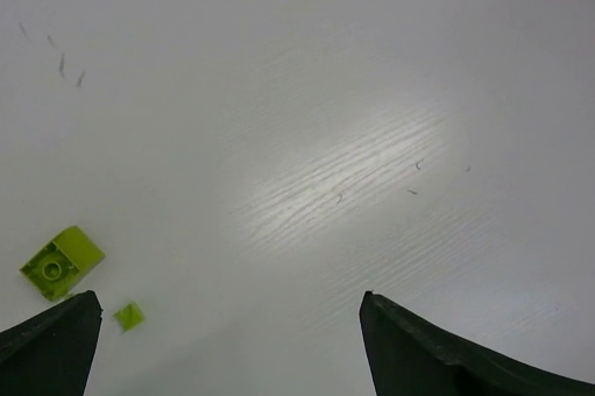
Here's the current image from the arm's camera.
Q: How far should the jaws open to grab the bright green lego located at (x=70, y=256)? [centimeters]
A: Maybe 3.3 centimeters.
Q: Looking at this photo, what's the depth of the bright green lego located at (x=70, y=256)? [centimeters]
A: Approximately 32.1 centimeters.
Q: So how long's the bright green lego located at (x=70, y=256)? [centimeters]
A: Looks like 4.9 centimeters.
